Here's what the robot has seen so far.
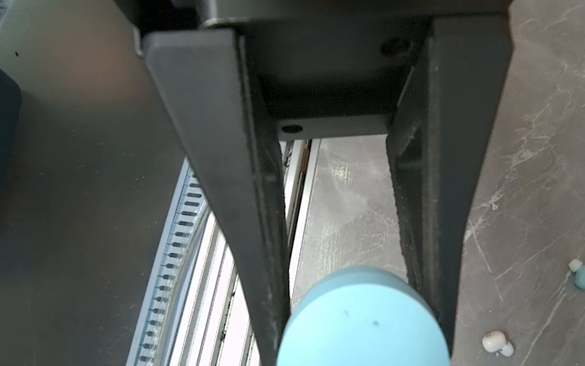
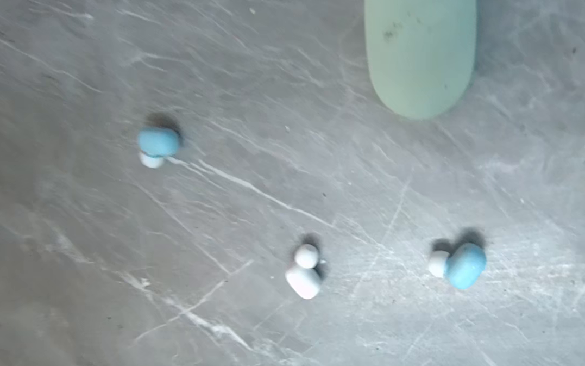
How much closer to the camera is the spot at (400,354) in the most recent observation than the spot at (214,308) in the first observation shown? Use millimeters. 190
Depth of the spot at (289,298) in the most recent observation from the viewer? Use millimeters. 220
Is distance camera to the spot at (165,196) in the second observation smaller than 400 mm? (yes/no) Yes.
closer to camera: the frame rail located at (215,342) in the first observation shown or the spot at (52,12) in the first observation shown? frame rail located at (215,342) in the first observation shown
